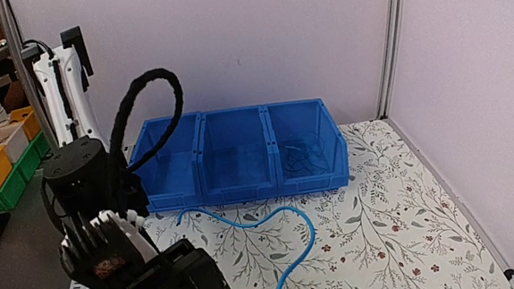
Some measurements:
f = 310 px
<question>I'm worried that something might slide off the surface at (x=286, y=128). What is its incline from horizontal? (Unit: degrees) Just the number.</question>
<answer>89</answer>
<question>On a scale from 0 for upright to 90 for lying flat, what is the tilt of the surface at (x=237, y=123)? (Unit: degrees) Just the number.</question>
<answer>3</answer>
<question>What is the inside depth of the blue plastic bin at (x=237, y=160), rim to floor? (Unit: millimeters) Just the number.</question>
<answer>111</answer>
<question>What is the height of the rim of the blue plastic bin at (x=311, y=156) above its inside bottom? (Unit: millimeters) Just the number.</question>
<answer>108</answer>
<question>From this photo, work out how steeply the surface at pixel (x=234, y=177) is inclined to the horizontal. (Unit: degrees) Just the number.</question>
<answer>1</answer>
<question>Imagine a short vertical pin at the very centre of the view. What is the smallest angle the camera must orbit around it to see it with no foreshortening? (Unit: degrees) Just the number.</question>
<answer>35</answer>
